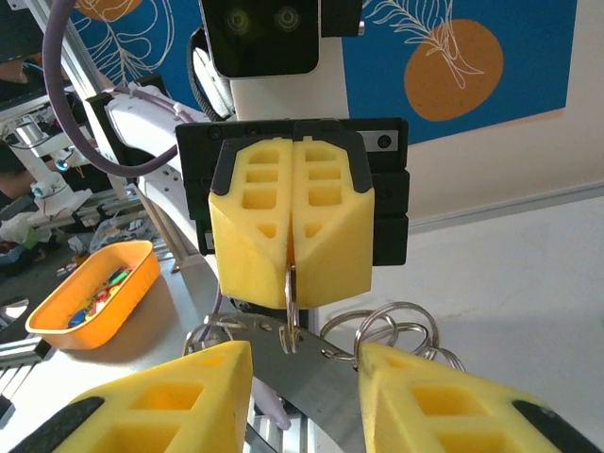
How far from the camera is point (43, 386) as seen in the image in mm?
604

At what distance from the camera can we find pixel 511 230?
615 mm

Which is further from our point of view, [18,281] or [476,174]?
[18,281]

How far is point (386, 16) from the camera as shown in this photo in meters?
0.572

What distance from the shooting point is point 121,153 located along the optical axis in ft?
1.417

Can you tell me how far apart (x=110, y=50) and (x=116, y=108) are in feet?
0.971

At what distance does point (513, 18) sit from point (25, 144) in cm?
92.4

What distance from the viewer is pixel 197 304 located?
671 millimetres

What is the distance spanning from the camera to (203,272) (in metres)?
0.751

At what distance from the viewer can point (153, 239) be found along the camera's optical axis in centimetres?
91.8

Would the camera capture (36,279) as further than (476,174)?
Yes

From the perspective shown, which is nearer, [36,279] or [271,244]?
[271,244]

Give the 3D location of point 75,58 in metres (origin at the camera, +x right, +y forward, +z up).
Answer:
(-0.361, 0.591, 0.271)

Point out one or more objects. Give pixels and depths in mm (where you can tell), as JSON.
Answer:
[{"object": "orange tray", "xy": [123, 311], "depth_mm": 671}, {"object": "keyring", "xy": [292, 316]}]

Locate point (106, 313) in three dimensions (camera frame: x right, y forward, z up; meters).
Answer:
(-0.333, 0.632, -0.150)

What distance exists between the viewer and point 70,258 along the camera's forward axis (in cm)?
282.3

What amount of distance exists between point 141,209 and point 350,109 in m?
0.715

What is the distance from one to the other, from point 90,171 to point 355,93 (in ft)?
3.183
